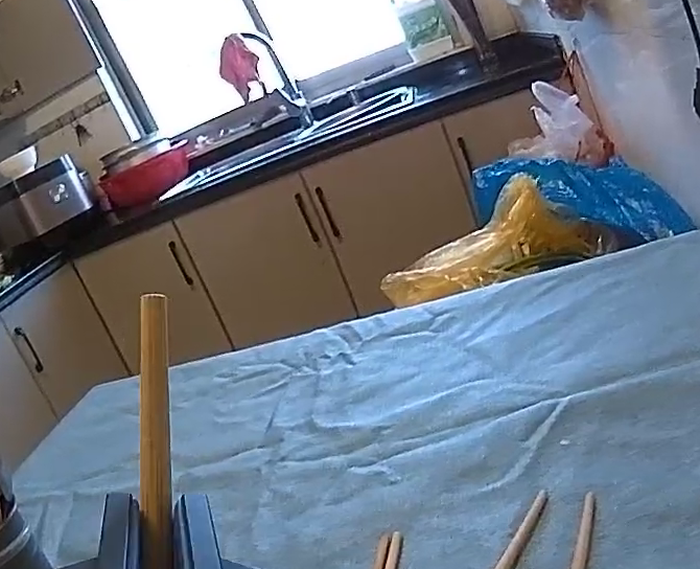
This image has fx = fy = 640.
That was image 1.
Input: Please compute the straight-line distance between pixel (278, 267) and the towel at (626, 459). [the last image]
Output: Roughly 1.4 metres in a straight line.
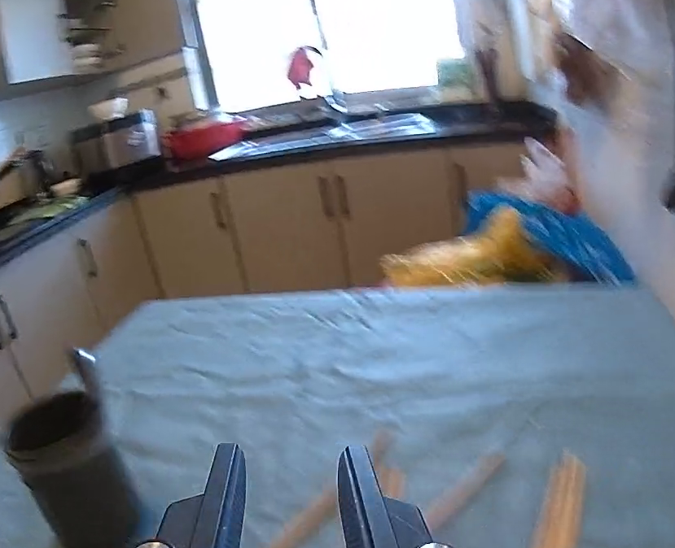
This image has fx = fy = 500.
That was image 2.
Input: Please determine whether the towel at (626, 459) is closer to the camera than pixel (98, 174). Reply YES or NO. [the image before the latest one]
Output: YES.
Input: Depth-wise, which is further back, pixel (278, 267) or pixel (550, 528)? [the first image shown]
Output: The more distant is pixel (278, 267).
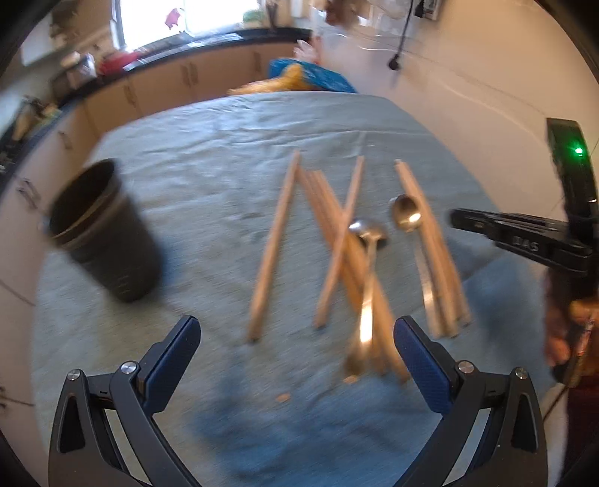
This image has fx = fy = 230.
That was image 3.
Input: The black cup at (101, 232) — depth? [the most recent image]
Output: I'd estimate 0.1 metres.
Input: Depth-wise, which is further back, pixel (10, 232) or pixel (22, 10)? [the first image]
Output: Pixel (22, 10) sits farther back.
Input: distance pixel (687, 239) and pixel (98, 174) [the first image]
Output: The distance is about 2.0 metres.
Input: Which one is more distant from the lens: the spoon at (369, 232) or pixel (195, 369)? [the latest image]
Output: I think the spoon at (369, 232).
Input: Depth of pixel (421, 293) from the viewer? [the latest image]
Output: Roughly 0.2 metres.
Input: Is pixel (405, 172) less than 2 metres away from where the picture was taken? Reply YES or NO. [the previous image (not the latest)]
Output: YES.
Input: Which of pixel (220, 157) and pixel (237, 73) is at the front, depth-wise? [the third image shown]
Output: pixel (220, 157)
